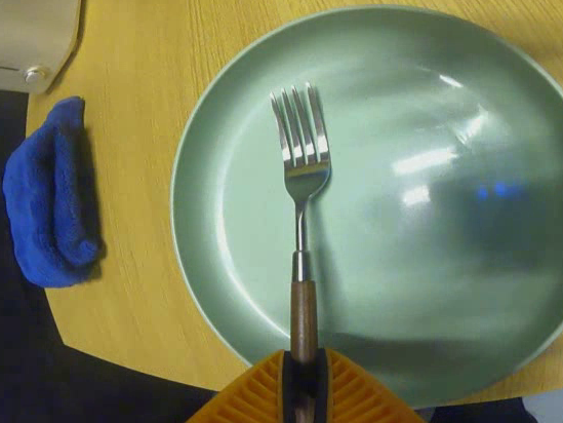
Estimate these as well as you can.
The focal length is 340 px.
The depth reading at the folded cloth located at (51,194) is 242 mm.
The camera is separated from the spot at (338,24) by 134 mm.
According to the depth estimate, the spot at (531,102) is 99 mm from the camera.
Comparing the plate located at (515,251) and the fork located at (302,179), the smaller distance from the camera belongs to the plate.
